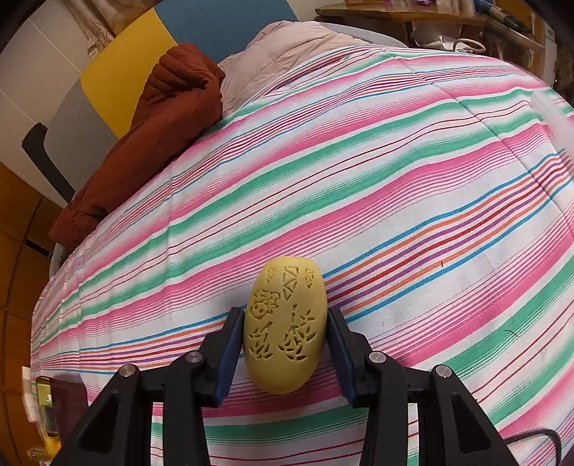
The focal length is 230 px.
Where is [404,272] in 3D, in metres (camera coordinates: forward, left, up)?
(0.118, -0.067, -0.021)

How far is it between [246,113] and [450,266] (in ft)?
0.883

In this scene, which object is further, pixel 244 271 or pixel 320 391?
pixel 244 271

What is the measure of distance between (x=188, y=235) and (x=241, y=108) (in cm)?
18.4

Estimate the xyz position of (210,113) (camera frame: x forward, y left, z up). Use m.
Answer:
(0.230, 0.087, 0.140)

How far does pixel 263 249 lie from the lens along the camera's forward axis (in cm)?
15.9

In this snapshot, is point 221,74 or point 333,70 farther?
point 221,74

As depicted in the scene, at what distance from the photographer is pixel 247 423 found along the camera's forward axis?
0.103 meters

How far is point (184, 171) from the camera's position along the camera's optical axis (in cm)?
24.8

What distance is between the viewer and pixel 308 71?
27.4 centimetres

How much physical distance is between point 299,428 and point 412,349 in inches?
2.98

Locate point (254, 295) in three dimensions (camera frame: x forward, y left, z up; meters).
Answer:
(0.112, 0.017, -0.031)

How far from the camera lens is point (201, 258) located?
0.176 metres

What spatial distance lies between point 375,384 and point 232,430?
4.10 inches

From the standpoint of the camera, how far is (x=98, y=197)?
26.9cm

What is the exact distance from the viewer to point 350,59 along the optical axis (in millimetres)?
252

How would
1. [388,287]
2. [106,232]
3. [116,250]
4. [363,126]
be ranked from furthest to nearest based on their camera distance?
[106,232], [116,250], [363,126], [388,287]

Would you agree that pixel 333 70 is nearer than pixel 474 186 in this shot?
No

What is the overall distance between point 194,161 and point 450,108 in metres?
0.286

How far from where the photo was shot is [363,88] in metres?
0.209

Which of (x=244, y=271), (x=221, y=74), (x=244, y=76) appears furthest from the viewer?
(x=221, y=74)

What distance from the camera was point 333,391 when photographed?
0.327 feet

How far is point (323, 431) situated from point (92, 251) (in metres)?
0.390
